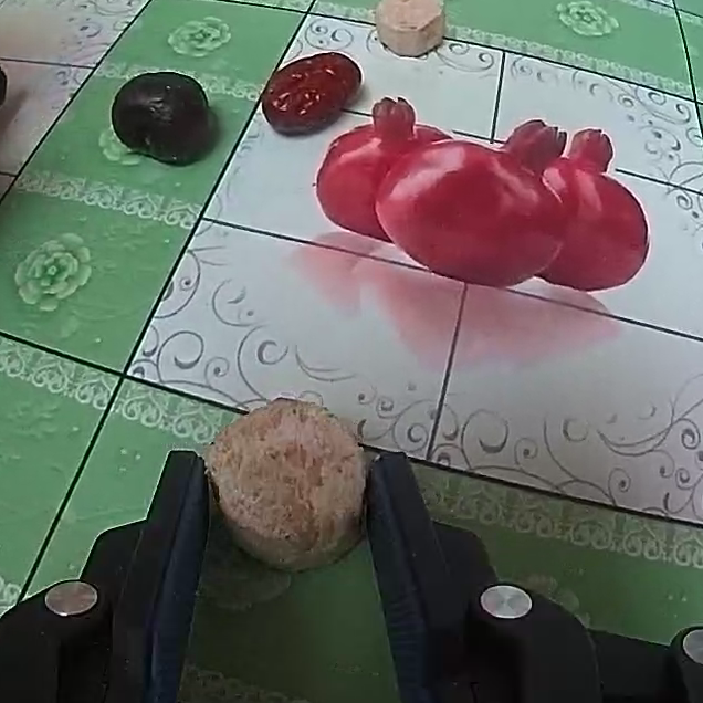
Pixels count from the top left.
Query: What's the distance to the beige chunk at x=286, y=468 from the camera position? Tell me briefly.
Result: 11.5 centimeters from the camera.
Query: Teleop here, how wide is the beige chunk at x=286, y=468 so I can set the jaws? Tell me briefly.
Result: Best guess: 2.6 centimeters.
